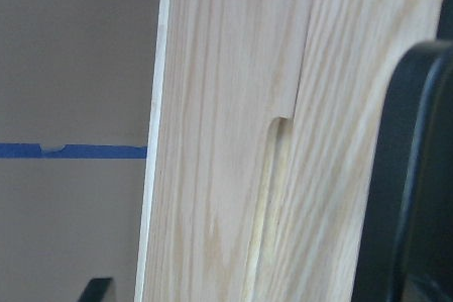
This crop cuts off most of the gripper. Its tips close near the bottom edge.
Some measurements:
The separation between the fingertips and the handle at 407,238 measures 53 millimetres.
